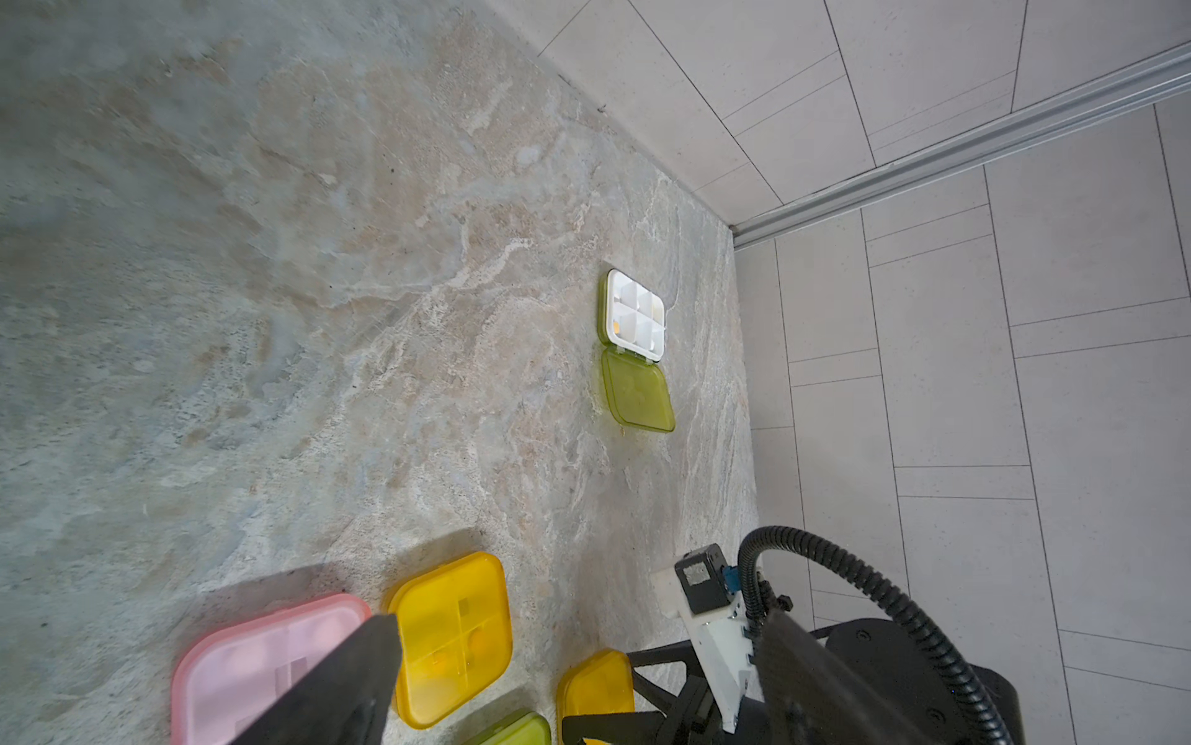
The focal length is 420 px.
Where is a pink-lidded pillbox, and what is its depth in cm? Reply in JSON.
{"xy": [245, 663], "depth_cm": 16.8}
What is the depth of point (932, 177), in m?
0.545
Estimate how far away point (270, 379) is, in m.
0.192
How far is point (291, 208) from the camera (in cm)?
20.7
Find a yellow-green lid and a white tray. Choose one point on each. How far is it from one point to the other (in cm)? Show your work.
Yellow-green lid: pixel (634, 386), depth ≈ 39.0 cm
White tray: pixel (634, 308), depth ≈ 40.2 cm
Difference in the image plane ≈ 7.0 cm
Depth difference = 40.2 − 39.0 = 1.2 cm
Distance = √(difference in the image plane² + depth difference²) = √(7.0² + 1.2²) = 7.1 cm
